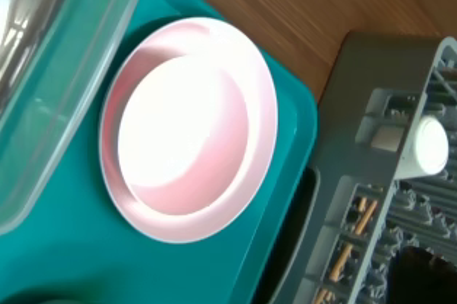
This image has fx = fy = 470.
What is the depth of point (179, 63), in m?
0.39
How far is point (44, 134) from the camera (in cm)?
24.4
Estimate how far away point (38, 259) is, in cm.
34.2
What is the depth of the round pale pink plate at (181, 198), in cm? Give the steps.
Physical span ≈ 18.3 cm
Opposite edges: (188, 19), (188, 242)
Span in the image = 242 - 19 = 223 px
Depth = focal length · physical span / span in the image = 470 · 18.3 / 223 = 38.6 cm
